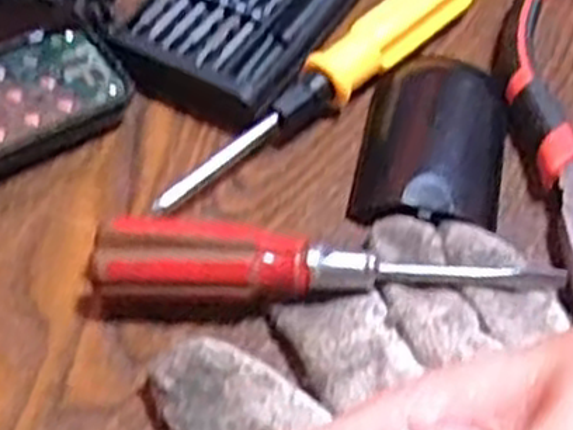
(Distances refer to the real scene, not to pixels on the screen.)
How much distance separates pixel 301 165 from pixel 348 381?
8.8 cm

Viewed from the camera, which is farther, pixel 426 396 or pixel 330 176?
pixel 330 176

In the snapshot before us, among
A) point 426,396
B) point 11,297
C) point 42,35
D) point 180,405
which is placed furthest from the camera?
point 42,35

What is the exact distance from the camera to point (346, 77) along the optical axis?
0.357 m

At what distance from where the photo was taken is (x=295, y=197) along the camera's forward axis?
343 mm

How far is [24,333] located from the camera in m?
0.312

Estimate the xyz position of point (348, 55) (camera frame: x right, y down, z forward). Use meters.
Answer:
(0.022, -0.057, 0.358)

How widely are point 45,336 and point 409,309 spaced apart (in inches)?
4.29

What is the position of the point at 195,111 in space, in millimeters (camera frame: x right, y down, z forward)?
(-32, -37, 363)

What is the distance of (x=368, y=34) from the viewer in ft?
1.192

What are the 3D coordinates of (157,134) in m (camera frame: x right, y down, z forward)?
(-0.044, -0.028, 0.358)

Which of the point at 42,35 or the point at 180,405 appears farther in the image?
the point at 42,35

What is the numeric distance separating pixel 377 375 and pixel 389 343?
0.44 inches

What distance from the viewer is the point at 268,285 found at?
0.305 meters

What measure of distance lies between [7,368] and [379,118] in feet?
0.494

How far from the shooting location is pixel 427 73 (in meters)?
0.366

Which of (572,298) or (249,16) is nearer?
(572,298)

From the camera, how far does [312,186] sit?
0.347 m

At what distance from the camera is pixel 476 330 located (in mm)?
296

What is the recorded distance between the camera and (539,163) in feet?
1.122

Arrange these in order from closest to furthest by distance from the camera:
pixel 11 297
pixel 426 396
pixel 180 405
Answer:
1. pixel 426 396
2. pixel 180 405
3. pixel 11 297

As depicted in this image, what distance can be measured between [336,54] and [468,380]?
0.585 feet

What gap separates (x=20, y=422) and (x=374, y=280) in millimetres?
109
